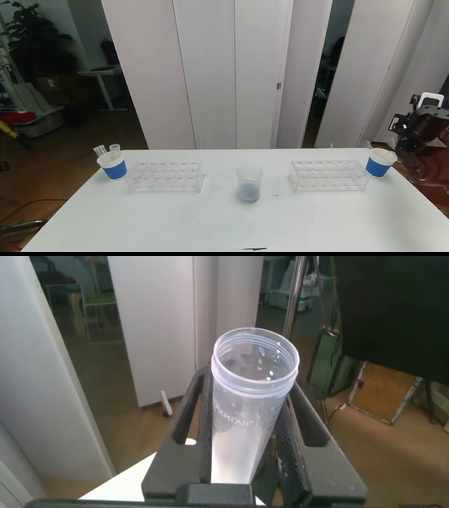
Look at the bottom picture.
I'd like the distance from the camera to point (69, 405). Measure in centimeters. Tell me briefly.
Roughly 81 cm from the viewpoint.
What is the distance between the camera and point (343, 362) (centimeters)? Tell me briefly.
Approximately 150 cm.
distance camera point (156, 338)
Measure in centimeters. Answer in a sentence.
It's roughly 125 cm from the lens.
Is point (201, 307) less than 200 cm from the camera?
yep
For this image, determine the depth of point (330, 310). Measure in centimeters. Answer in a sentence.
That's 130 cm.
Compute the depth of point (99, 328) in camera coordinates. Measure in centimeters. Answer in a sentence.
It's 252 cm away.
